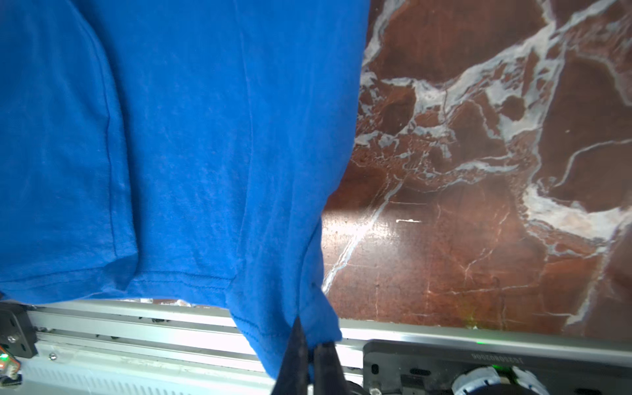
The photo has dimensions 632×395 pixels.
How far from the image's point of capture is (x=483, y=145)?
0.142 meters

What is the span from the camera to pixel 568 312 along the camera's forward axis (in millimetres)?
157

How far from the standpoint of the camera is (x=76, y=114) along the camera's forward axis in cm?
16.8

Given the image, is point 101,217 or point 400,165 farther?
point 101,217

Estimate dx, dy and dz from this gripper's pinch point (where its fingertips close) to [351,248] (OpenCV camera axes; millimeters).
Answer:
(35, -14, 82)

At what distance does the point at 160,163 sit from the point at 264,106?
0.297 ft

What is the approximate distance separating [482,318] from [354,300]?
96mm

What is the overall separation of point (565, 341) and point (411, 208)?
0.480 feet

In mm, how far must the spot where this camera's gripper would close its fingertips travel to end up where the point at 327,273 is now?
93

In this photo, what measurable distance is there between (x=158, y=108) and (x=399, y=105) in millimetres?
166

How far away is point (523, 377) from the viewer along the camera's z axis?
0.155 meters

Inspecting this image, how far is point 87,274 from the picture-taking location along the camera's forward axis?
17.6cm

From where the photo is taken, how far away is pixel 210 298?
18.6cm

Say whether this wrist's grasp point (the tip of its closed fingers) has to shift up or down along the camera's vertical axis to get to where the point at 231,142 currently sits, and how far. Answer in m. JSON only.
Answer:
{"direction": "up", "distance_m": 0.087}

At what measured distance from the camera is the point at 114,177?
174 millimetres

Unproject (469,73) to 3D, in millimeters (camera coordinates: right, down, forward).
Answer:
(98, -71, 134)

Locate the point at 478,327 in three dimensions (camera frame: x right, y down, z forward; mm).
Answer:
(133, 94, 172)

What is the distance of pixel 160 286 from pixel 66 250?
0.072m

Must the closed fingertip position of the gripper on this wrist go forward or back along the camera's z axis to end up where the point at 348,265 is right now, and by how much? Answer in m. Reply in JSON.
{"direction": "forward", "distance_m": 0.086}

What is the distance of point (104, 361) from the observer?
0.876 ft

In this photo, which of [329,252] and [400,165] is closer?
[400,165]

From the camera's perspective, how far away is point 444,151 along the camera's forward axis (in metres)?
0.147

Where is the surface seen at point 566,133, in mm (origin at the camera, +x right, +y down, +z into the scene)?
(154, -36, 133)

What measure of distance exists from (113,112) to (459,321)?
0.301 metres

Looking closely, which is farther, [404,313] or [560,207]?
[404,313]
